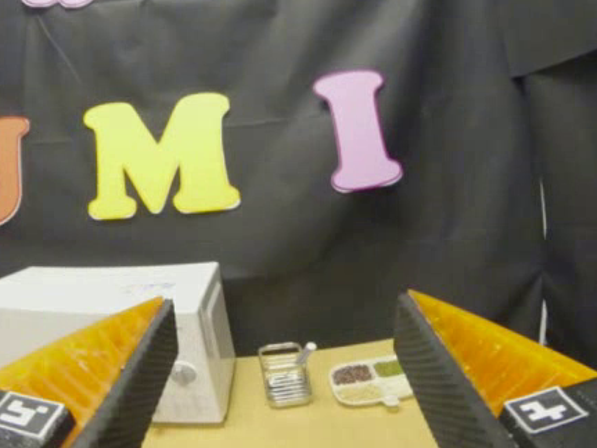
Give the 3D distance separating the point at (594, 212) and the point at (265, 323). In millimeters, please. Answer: 772mm.
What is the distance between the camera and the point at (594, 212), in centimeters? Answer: 80.0cm.
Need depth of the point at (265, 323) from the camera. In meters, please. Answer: 0.996m.
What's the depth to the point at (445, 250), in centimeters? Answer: 102.1cm.
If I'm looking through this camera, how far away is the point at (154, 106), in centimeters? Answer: 94.9cm.
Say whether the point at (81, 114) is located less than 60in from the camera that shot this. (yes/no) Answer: Yes.
